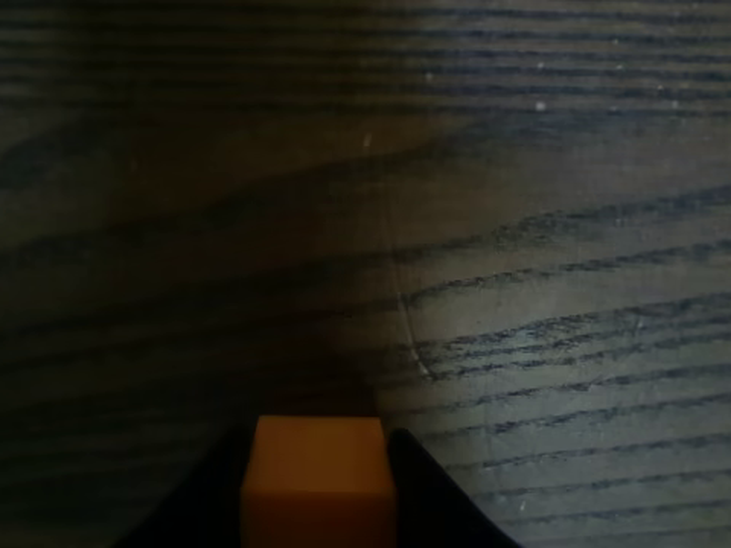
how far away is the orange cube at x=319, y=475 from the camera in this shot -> around 0.081 m
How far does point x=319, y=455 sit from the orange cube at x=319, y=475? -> around 0.005 m
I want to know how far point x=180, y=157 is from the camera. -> around 0.091 m
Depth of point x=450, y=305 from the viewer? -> around 0.101 m
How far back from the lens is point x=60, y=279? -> around 0.093 m
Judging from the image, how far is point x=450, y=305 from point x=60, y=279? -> around 0.079 m
